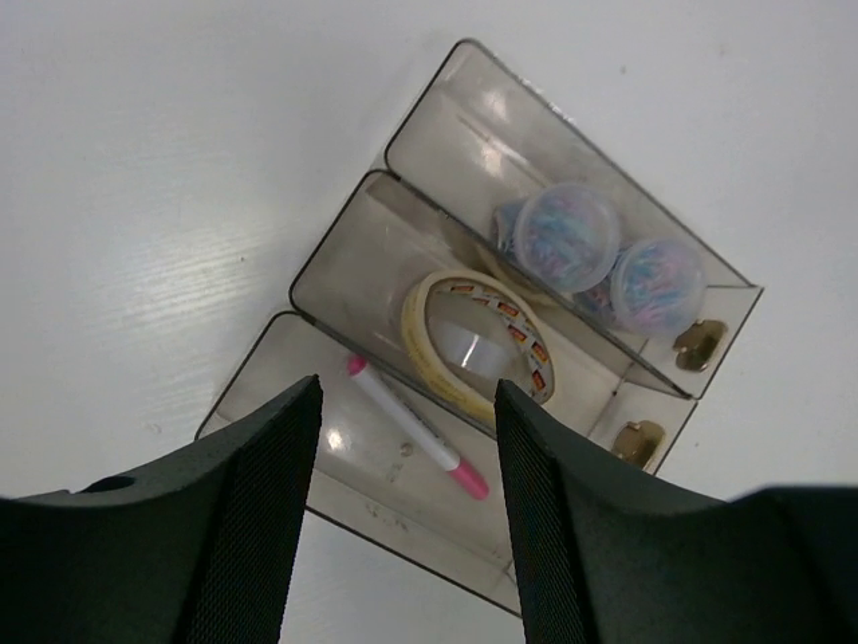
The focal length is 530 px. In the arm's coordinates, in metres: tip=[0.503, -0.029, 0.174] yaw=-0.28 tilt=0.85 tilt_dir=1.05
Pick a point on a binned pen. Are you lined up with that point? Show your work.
Binned pen: at (404, 427)
Where the gripper would land if lowered straight down: (347, 336)
Offset right in the image ≈ 0.035 m
Offset up in the image ≈ -0.056 m
Image right, in the arm's axes = (cos(yaw), sin(yaw)) = (cos(-0.28), sin(-0.28)) = (0.961, -0.276)
Image up, in the arm's axes = (-sin(yaw), cos(yaw)) = (0.276, 0.961)
Move = offset right × image right + offset up × image up = 0.035 × (0.961, -0.276) + (-0.056) × (0.276, 0.961) = (0.018, -0.063) m
Goal = tip + move = (0.503, -0.029) + (0.018, -0.063) = (0.521, -0.092) m
Length of the move = √(0.018² + (-0.063)²) = 0.066 m
Lined up (within 0.02 m)? 0.066 ≥ 0.02, so no
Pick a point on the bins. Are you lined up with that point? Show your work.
Bins: at (443, 109)
Where the gripper would land if lowered straight down: (347, 336)
Offset right in the image ≈ 0.057 m
Offset up in the image ≈ 0.135 m
Image right, in the arm's axes = (cos(yaw), sin(yaw)) = (cos(-0.28), sin(-0.28)) = (0.961, -0.276)
Image up, in the arm's axes = (-sin(yaw), cos(yaw)) = (0.276, 0.961)
Move = offset right × image right + offset up × image up = 0.057 × (0.961, -0.276) + 0.135 × (0.276, 0.961) = (0.092, 0.114) m
Goal = tip + move = (0.503, -0.029) + (0.092, 0.114) = (0.595, 0.085) m
Length of the move = √(0.092² + 0.114²) = 0.146 m
Lined up (within 0.02 m)? 0.146 ≥ 0.02, so no
